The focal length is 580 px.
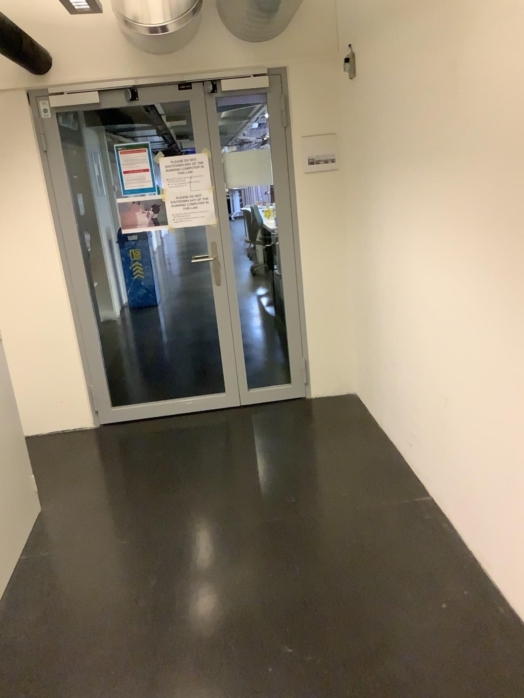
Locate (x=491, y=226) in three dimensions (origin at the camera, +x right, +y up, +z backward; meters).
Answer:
(0.73, 0.36, -1.84)

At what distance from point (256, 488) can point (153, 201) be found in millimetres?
1852

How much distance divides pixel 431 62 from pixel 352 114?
1.15m

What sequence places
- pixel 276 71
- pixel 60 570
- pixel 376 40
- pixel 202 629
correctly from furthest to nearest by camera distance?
pixel 276 71 → pixel 376 40 → pixel 60 570 → pixel 202 629

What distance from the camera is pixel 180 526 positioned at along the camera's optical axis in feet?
8.87

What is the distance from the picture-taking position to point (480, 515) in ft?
7.13

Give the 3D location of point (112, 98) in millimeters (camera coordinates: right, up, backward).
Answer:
(-862, 1410, -3367)

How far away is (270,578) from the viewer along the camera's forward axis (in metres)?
2.31

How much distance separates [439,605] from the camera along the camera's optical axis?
6.82 feet

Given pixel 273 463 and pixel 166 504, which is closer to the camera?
pixel 166 504

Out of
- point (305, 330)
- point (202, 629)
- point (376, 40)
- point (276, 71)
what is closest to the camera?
point (202, 629)

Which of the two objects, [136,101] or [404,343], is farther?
[136,101]

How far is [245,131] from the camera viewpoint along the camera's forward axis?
3.62m

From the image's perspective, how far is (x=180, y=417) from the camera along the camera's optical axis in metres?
3.93

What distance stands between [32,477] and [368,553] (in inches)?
75.1

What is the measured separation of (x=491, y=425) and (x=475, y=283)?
492 mm

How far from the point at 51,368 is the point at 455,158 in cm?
281

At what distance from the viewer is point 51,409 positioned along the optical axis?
3.85 meters

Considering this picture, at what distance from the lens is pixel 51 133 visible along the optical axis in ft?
11.1

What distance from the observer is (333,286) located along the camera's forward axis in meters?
3.82

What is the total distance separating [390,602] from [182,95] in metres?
2.88

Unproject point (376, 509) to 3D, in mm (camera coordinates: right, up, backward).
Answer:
(535, -779, -2684)

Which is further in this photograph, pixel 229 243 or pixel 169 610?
pixel 229 243
